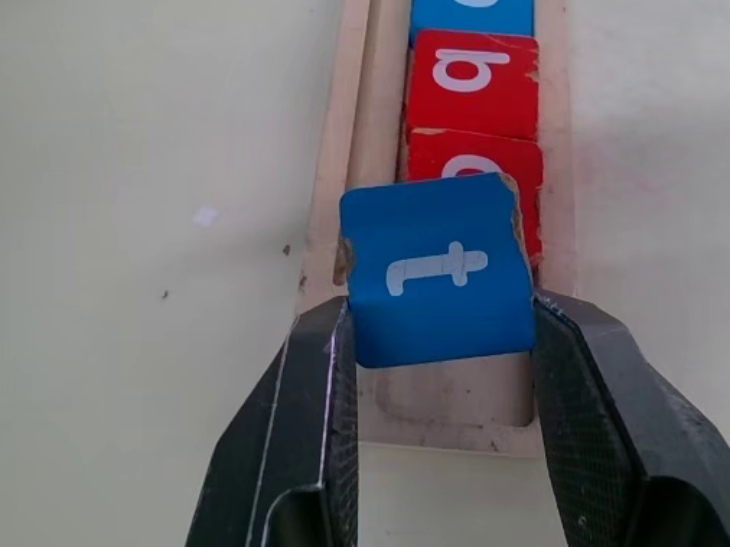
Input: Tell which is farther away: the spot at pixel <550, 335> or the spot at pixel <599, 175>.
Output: Between the spot at pixel <550, 335> and the spot at pixel <599, 175>, the object deeper in the scene is the spot at pixel <599, 175>.
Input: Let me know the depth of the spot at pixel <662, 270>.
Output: In camera coordinates, the spot at pixel <662, 270> has a depth of 13 centimeters.
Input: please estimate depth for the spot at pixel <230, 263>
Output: The camera is separated from the spot at pixel <230, 263> by 13 centimeters.
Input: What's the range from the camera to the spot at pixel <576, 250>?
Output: The spot at pixel <576, 250> has a depth from the camera of 13 centimeters.
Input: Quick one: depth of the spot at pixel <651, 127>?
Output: In camera coordinates, the spot at pixel <651, 127> has a depth of 14 centimeters.
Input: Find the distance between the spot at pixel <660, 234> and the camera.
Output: The z-distance from the camera to the spot at pixel <660, 234> is 13 centimeters.
